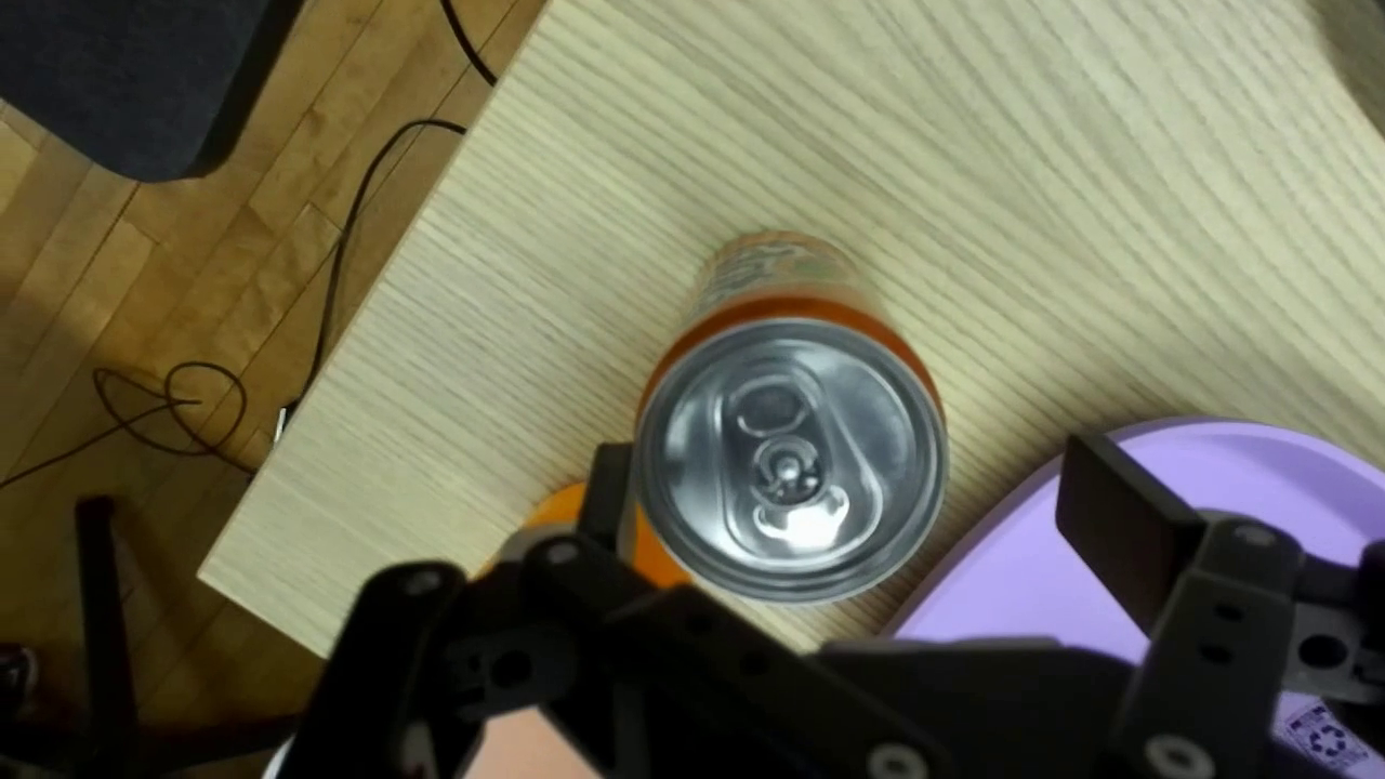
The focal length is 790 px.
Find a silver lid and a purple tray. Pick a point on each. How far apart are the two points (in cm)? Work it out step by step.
Silver lid: at (791, 441), depth ≈ 14.0 cm
Purple tray: at (1012, 585), depth ≈ 25.1 cm
Gap in the image plane ≈ 9.8 cm
Depth gap = 25.1 - 14.0 = 11.1 cm
Total distance = √(gap in the image plane² + depth gap²) = √(9.8² + 11.1²) = 14.8 cm
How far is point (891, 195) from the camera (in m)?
0.224
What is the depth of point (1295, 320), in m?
0.225
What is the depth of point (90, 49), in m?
0.209
